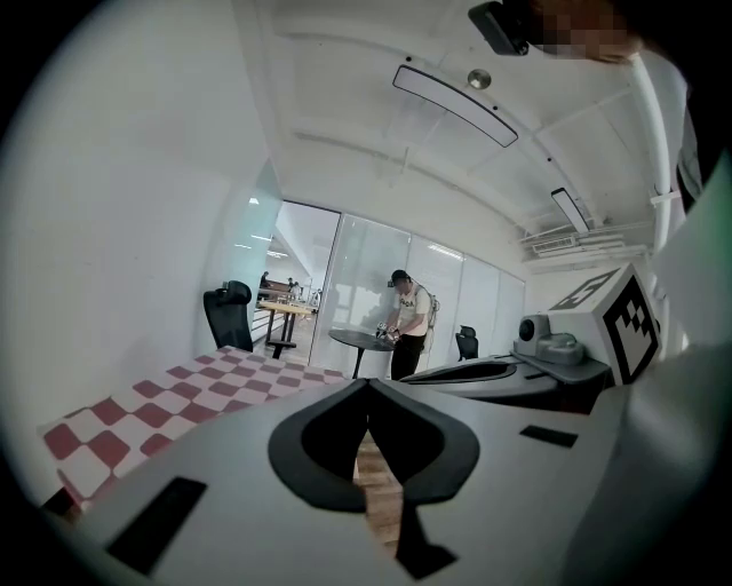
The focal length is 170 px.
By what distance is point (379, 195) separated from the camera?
243.8 centimetres

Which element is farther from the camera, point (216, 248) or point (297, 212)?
point (297, 212)

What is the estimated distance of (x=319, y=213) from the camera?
8.072 feet

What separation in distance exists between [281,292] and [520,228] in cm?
537.2

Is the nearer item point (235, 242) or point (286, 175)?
point (235, 242)

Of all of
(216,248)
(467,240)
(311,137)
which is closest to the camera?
(216,248)

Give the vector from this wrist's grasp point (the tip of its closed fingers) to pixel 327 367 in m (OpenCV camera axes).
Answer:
(-0.537, 0.997, 2.199)

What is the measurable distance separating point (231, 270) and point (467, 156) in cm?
337.1

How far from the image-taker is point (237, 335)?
1.09 m

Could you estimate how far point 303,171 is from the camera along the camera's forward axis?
2.19 m

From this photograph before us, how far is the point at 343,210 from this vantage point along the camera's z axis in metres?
2.34

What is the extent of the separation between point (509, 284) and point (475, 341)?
6.456 ft

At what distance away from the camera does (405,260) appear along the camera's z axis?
8.442ft

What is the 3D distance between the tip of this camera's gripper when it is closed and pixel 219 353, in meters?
0.83

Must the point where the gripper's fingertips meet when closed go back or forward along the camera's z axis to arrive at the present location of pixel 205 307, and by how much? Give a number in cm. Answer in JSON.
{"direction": "forward", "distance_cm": 69.6}

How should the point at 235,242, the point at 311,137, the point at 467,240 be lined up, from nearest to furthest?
the point at 235,242 < the point at 311,137 < the point at 467,240

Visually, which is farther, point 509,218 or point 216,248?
point 509,218

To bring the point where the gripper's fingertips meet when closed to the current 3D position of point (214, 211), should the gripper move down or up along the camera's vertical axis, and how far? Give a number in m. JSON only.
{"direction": "up", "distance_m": 0.686}

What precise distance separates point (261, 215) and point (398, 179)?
212.5 centimetres

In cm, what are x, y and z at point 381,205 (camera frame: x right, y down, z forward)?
(24.9, -134.5, 245.2)

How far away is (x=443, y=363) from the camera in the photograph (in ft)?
8.75

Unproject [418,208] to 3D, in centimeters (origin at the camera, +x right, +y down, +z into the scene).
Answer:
(85.8, -138.0, 257.5)

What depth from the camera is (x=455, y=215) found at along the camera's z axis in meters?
2.73

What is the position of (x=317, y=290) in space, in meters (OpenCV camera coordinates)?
(-0.733, -0.057, 2.604)

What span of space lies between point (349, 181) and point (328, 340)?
7.762ft

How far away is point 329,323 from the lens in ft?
7.66

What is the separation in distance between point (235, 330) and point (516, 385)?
145.7cm
